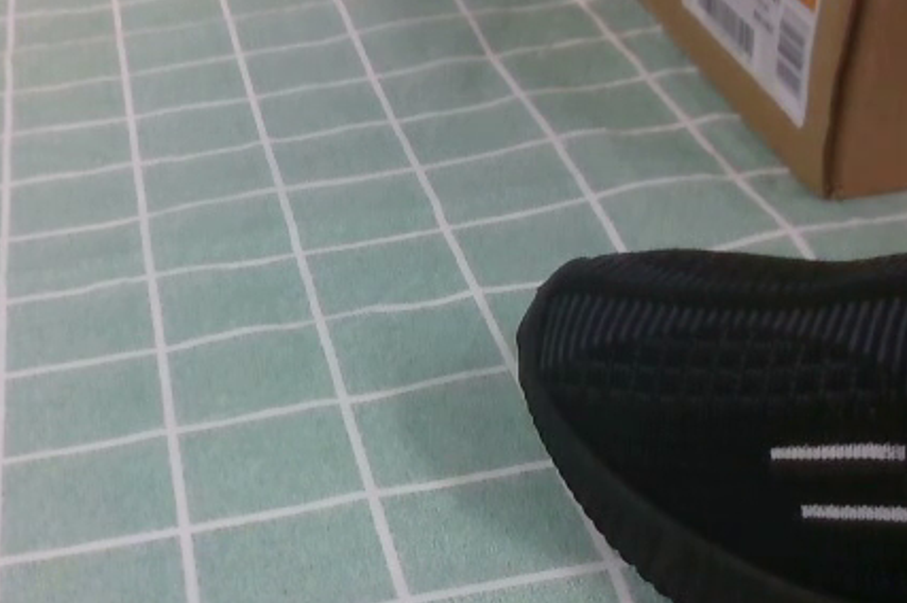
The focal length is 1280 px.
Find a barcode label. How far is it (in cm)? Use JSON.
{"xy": [793, 35], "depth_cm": 39.3}
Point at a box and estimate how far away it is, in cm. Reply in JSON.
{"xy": [840, 49], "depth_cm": 36.6}
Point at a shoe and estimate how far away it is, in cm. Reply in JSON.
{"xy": [759, 421], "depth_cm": 25.8}
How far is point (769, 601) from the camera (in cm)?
25.5
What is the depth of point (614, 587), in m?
0.29
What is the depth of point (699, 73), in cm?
47.1
